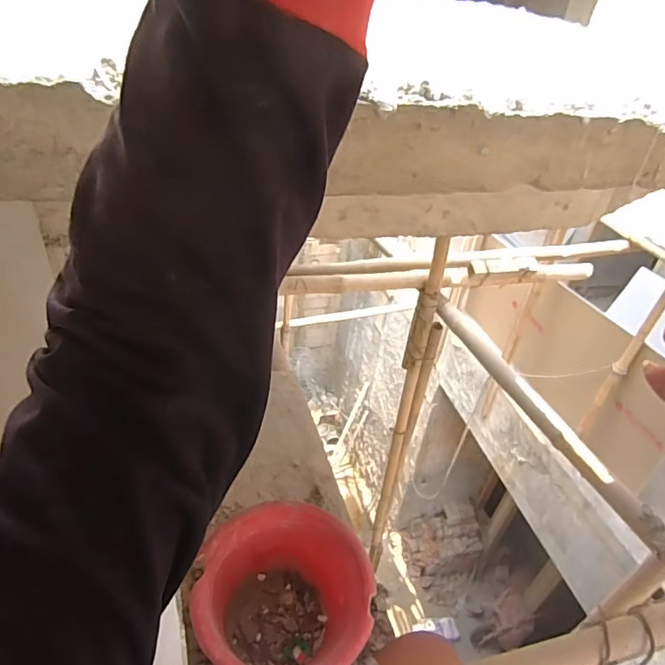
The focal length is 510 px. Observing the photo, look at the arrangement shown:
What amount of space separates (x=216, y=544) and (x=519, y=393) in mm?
1304

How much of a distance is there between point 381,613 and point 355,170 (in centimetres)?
72.9

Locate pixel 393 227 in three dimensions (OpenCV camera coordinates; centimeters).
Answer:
(13.3, -22.3, 114.3)

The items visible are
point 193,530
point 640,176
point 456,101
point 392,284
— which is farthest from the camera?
point 392,284

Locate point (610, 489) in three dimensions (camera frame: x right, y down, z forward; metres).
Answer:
(0.788, 0.450, 1.410)

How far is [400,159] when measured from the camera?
0.476 m

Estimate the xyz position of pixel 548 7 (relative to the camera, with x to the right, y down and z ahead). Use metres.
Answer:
(0.524, -0.778, 1.328)

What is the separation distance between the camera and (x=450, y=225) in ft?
3.982

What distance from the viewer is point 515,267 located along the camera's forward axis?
2.211m

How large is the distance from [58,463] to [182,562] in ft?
0.273

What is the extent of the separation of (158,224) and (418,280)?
1930 millimetres

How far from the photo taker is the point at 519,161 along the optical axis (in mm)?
521

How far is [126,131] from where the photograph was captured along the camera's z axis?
0.192 meters

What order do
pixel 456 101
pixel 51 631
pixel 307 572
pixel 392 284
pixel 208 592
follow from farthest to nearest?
pixel 392 284 → pixel 307 572 → pixel 208 592 → pixel 456 101 → pixel 51 631

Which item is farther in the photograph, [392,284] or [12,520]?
[392,284]

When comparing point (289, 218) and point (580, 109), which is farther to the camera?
point (580, 109)

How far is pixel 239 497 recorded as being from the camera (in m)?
0.997

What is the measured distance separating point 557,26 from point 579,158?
0.974 m

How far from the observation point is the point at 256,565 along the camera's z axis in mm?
821

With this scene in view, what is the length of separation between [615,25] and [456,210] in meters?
0.552

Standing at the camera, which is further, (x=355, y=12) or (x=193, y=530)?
(x=193, y=530)

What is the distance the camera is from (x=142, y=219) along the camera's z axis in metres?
0.196

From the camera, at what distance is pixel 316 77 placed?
0.620 ft
